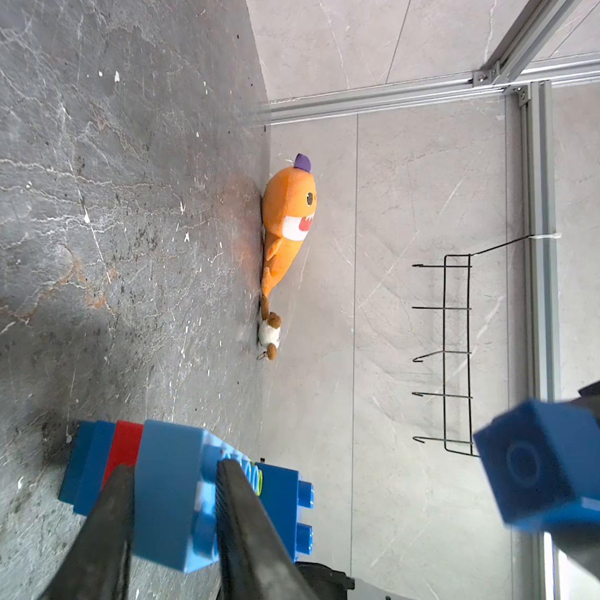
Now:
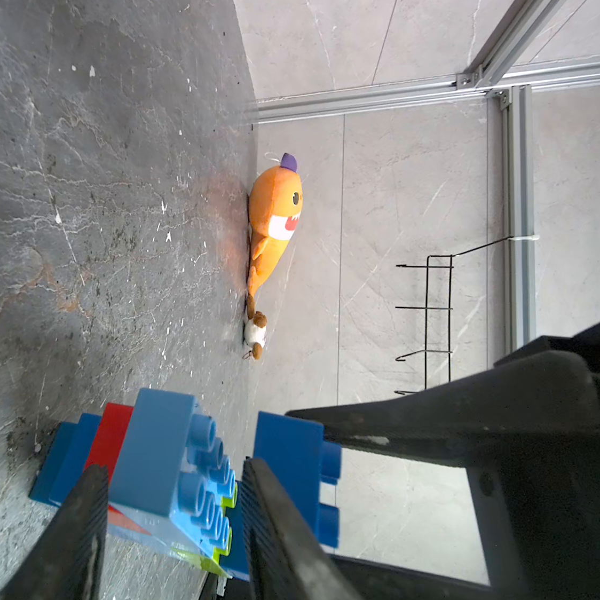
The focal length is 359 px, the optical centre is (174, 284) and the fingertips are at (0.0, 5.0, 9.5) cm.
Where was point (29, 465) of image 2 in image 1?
[61, 455]
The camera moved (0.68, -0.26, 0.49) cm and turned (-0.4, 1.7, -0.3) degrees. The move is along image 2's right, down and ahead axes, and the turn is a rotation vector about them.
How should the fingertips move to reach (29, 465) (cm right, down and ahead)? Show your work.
In image 1: (61, 455)
Lens distortion: small
With the camera's turn undone = (61, 455) rotated by (0.4, -1.7, 0.3) degrees = (49, 453)
Disparity in x = 49 - 29 = 20 px
Pixels from centre = 49 - 174 = -125 px
Depth = (focal length * move right - pixels from centre * move ahead) / disparity = (359 * 0.68 - (-125) * 0.49) / 20 = (244.12 - (-61.25)) / 20 = 305.37 / 20 = 15.3 cm
Right of the camera: about -6.2 cm
Down from the camera: about 7.2 cm
Offset = (right, down, depth) - fingertips = (-6.2, 7.2, 15.3) - (0.0, 5.0, 9.5) = (-6.2, 2.2, 5.8) cm
Between the fingers? no
